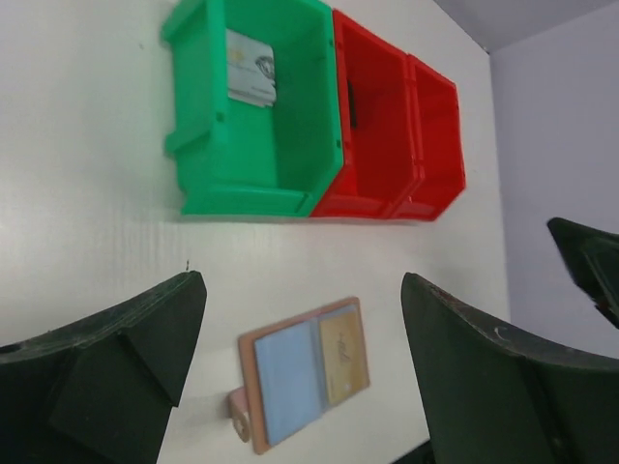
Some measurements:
If the camera-carrying gripper advances 0.042m, do the fingertips stop short of the point even with the gold card? (Y/N)
Y

quick one: in the image, would the red bin located at [379, 174] go down or up to get to the gold card?
down

To line up with the gripper, should the red bin located at [379, 174] travel right or left across the picture?
left

Judging by the picture, is the gripper right of the gold card or left of it?
left

Is advancing the gripper 0.3m enough to take its fingertips past the red bin located at [379, 174]? (Y/N)
Y

